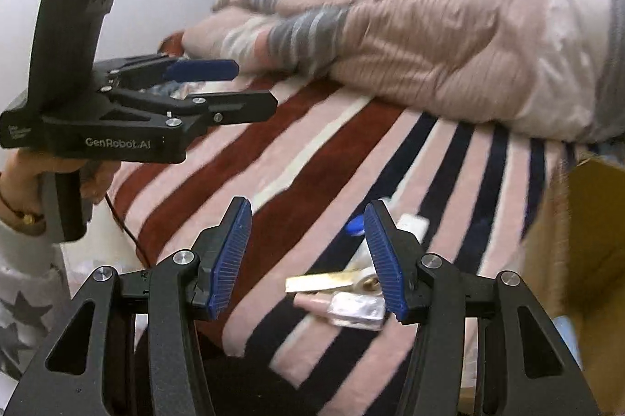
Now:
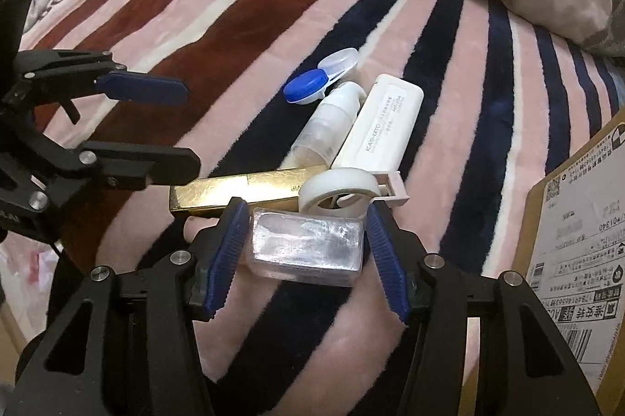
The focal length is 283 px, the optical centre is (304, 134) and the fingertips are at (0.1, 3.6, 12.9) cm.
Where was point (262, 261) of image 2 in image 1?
[333, 315]
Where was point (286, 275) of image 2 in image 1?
[342, 322]
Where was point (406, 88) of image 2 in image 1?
[418, 220]
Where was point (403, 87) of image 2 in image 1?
[416, 220]
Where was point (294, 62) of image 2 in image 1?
[352, 207]
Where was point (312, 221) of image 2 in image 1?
[359, 295]
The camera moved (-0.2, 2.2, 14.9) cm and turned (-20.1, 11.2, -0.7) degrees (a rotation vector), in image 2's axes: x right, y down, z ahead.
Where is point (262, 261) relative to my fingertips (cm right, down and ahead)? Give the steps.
Same point in image 1: (333, 315)
Lens distortion: too large to triangulate
Depth ≈ 11.4 cm
Right of the camera ≈ -1.8 cm
Down from the camera ≈ 5.6 cm
From the fingertips = (right, down, depth) - fingertips = (-1.8, 5.6, 11.4) - (0.1, 3.6, 12.9) = (-1.9, 2.0, -1.5) cm
Would the fingertips close on that exact spot? maybe
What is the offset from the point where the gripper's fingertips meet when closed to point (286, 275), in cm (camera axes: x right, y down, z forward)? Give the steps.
Same point in image 1: (342, 322)
Lens distortion: too large to triangulate
Depth ≈ 12.0 cm
Right of the camera ≈ -0.8 cm
Down from the camera ≈ 6.6 cm
From the fingertips = (right, down, depth) - fingertips = (-0.8, 6.6, 12.0) - (0.1, 3.6, 12.9) = (-0.9, 3.0, -0.9) cm
Would the fingertips close on that exact spot? no
